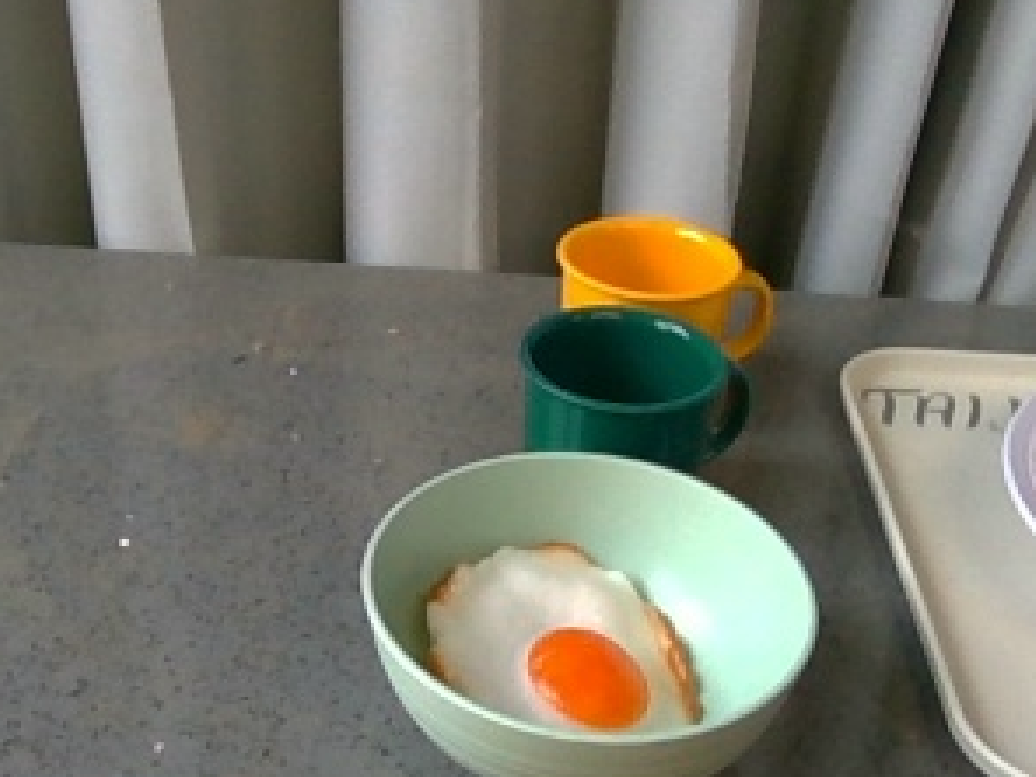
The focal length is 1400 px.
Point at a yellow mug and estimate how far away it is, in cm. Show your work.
Location: (663, 264)
Endpoints: (562, 244), (773, 310)
Apparent size = √((773 − 562)² + (310 − 244)²) = 221 px
Real size ≈ 9.7 cm
Depth = focal length × real size / apparent size = 1400 × 9.7 / 221 = 61.4 cm
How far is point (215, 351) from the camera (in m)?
0.64
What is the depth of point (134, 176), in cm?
70.3
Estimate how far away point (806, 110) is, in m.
0.67
